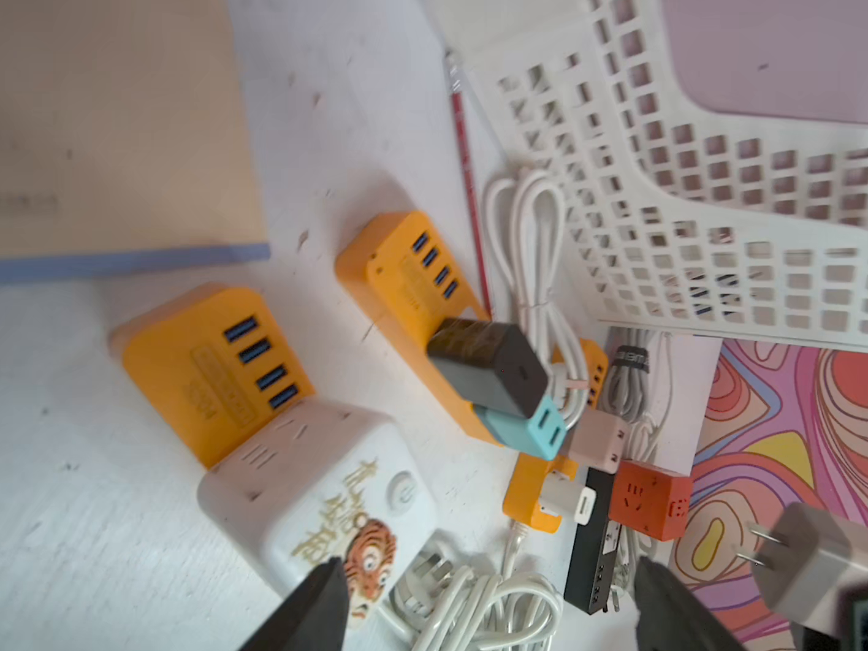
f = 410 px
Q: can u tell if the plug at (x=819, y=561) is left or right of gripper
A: Right.
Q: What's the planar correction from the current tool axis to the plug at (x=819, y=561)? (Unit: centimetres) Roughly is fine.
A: Right by 13 centimetres, down by 5 centimetres.
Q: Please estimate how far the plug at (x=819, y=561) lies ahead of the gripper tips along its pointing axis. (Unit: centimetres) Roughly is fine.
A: 5 centimetres.
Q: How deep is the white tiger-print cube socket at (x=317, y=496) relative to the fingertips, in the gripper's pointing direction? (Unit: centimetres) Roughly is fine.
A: 4 centimetres.
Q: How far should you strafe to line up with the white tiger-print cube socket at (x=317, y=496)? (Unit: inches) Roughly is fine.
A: Left by 2 inches.
